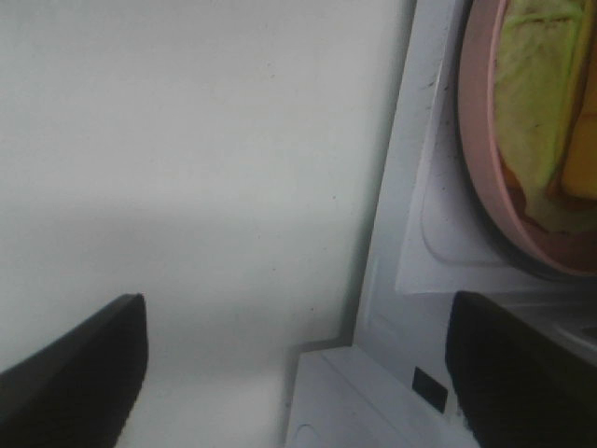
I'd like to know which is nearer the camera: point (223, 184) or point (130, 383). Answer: Point (130, 383)
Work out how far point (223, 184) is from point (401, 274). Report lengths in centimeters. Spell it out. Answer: Eleven centimetres
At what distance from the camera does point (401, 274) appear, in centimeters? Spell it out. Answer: Twenty-four centimetres
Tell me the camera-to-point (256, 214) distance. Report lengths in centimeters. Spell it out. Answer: Twenty-six centimetres
